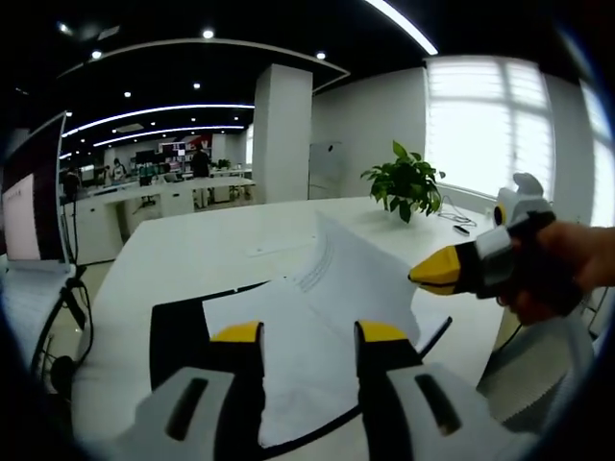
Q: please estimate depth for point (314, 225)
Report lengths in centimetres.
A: 81.8cm
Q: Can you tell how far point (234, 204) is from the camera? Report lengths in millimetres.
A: 4345mm
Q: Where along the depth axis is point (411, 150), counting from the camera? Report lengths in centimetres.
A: 230.6cm
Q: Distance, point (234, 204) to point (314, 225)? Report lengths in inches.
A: 156.0in
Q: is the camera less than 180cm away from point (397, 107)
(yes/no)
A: no
